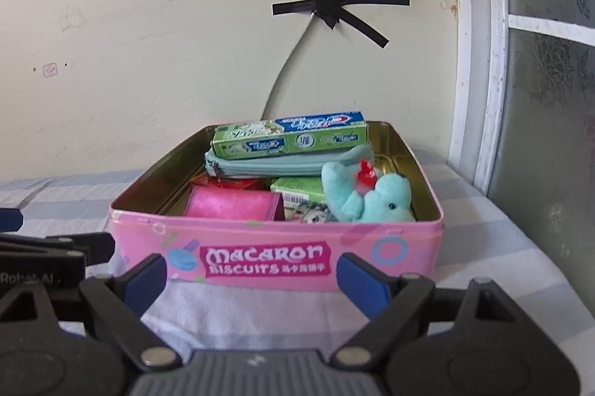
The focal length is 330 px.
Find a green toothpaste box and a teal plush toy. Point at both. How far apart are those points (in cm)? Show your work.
Green toothpaste box: pixel (330, 132), depth: about 39.0 cm
Teal plush toy: pixel (386, 204), depth: about 25.9 cm
Gap in the image plane: about 8.1 cm
Depth gap = 39.0 - 25.9 = 13.1 cm
Straight-line distance = sqrt(gap in the image plane^2 + depth gap^2) = sqrt(8.1^2 + 13.1^2) = 15.4 cm
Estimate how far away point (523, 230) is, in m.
0.419
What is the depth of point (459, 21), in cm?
44.3
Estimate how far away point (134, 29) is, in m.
0.468
